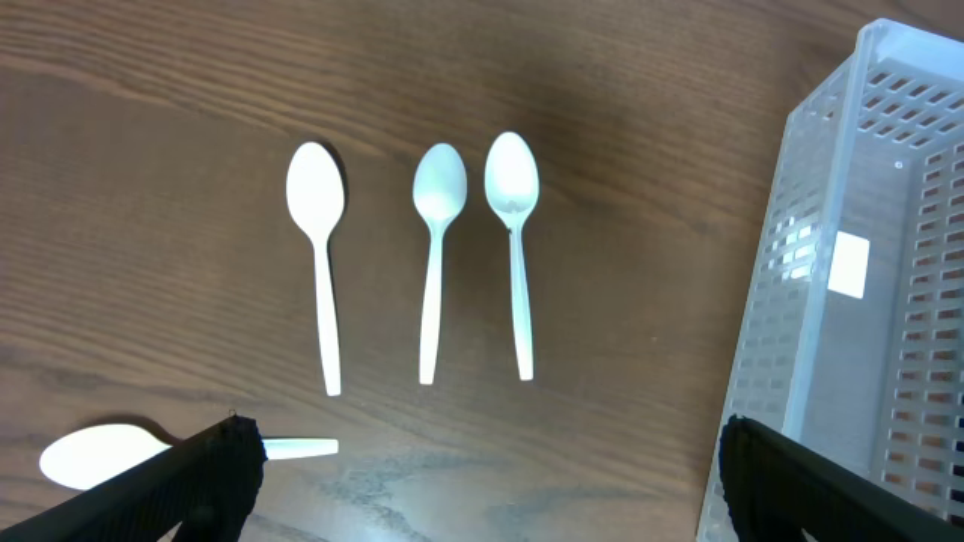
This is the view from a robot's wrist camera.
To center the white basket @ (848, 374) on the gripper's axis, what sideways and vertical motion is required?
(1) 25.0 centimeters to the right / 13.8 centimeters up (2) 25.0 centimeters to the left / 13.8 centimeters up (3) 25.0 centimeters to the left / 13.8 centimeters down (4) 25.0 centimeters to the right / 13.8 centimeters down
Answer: 4
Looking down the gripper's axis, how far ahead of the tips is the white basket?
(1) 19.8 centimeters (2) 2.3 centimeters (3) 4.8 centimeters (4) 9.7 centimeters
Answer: 1
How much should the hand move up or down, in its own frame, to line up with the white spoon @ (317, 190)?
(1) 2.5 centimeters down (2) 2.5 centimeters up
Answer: 1
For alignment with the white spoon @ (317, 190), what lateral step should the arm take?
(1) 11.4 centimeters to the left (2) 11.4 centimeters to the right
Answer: 1
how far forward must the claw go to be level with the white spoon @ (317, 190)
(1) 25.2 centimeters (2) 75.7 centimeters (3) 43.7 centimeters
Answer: 1
